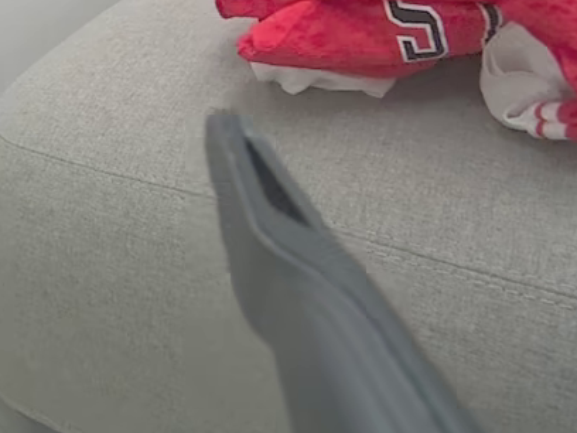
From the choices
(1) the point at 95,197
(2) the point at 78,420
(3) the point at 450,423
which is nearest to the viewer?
(3) the point at 450,423

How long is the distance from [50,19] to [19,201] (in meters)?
0.575

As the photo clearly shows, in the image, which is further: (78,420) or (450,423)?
(78,420)

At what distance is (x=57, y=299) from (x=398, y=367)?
0.386m

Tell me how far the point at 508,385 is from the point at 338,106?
0.516 feet

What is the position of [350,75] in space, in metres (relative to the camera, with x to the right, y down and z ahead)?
(0.032, -0.074, 0.375)

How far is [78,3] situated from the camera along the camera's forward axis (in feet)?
3.153

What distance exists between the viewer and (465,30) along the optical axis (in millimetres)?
355

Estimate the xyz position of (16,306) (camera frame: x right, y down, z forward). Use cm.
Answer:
(-17.6, 6.3, 44.6)

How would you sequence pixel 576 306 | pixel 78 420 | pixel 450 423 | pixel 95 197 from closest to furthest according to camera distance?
pixel 450 423, pixel 576 306, pixel 95 197, pixel 78 420

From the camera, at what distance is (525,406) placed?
344mm

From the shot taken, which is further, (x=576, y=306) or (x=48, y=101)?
(x=48, y=101)

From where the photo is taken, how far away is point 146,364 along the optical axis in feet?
1.380

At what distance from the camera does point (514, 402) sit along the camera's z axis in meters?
0.345

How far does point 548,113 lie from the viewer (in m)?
0.358

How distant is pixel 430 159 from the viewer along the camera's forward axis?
376 mm

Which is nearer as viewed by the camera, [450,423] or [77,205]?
[450,423]

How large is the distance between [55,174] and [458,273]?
0.736 ft

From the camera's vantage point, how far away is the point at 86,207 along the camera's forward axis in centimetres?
39.8

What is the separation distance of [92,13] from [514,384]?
855 mm

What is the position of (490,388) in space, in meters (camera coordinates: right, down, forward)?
(0.083, 0.071, 0.347)

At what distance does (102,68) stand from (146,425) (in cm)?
23.2

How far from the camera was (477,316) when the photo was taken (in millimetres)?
344
